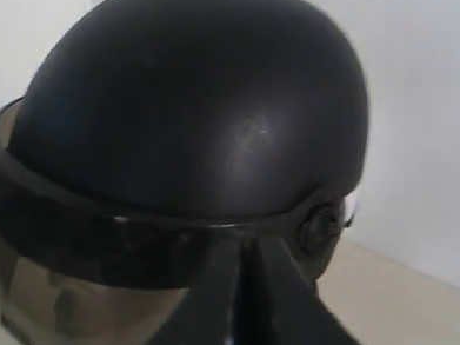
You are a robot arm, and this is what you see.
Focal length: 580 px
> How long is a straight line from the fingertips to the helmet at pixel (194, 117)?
6.9 inches, roughly.
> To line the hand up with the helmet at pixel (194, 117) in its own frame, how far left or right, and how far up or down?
You'd move 1.0 inches to the left and 1.1 inches down.
